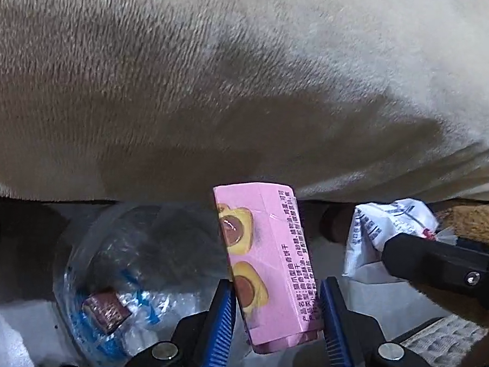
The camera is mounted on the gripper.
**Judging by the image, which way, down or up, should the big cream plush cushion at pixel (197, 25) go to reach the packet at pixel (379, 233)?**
down

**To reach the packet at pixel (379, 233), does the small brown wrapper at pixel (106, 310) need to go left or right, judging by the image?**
right

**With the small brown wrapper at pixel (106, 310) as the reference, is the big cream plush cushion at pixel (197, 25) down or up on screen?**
up

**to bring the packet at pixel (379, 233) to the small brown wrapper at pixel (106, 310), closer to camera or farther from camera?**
farther

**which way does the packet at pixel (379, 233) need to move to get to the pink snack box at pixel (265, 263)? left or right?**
left

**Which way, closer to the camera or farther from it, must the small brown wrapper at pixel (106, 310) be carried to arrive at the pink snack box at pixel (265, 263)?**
closer

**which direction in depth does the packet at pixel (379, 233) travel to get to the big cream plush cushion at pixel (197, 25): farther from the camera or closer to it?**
closer

